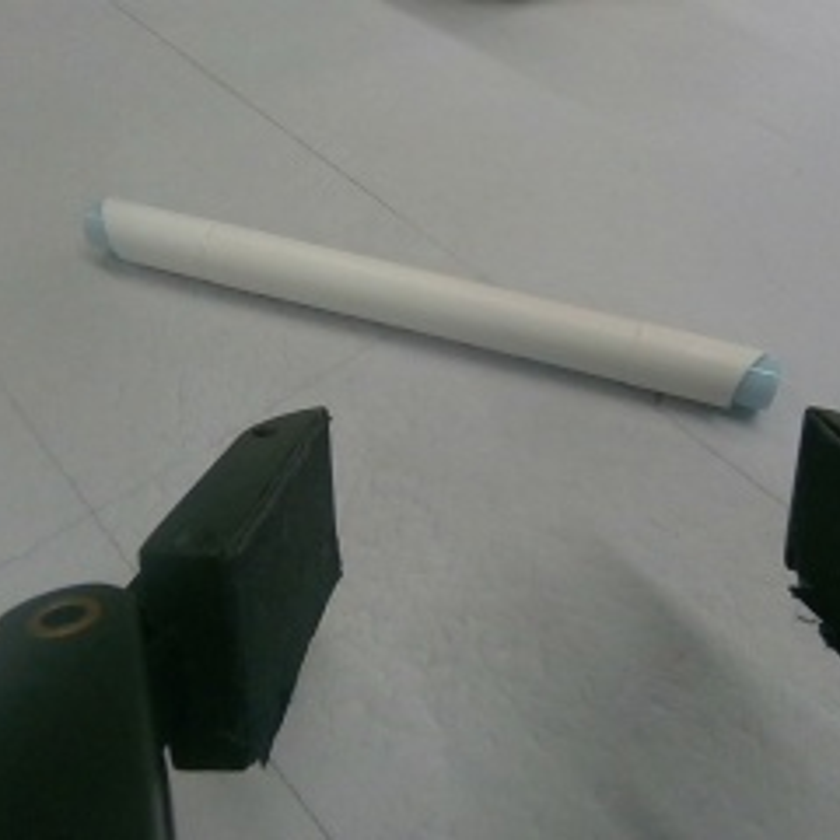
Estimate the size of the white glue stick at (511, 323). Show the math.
True size: about 14.5 cm
Endpoints: (90, 224), (775, 386)
Apparent size = sqrt((775 - 90)^2 + (386 - 224)^2) = 704 px
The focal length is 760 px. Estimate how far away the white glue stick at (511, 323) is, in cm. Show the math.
Distance = focal length * true size / apparent size = 760 * 14.5 / 704 = 15.7 cm
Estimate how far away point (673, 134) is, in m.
0.215
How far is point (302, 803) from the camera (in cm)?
10.6
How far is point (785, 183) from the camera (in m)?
0.204
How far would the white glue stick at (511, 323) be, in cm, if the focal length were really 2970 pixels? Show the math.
Distance = focal length * true size / apparent size = 2970 * 14.5 / 704 = 61.2 cm
